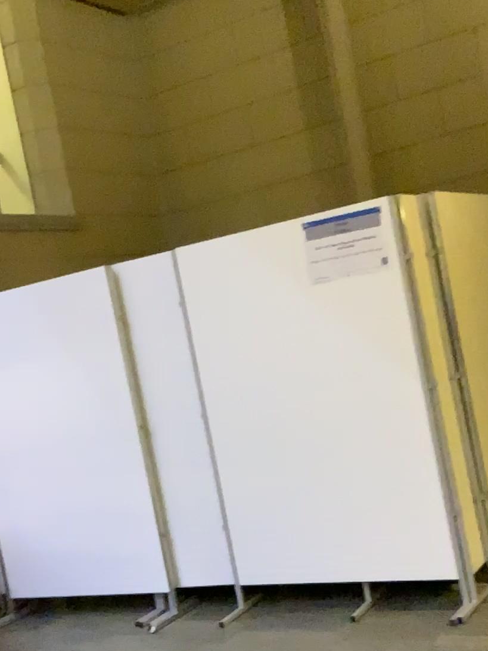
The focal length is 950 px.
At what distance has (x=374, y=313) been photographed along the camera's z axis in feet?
14.6

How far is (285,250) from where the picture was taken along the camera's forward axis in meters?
4.64

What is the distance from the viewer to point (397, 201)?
4510 millimetres

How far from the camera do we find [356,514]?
180 inches

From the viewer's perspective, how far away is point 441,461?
4.38m

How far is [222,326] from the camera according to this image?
15.9ft

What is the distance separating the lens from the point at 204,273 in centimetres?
487

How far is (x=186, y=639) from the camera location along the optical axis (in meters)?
4.62

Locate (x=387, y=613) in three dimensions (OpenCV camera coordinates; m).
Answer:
(0.68, 1.35, 4.45)

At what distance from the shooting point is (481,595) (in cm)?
441
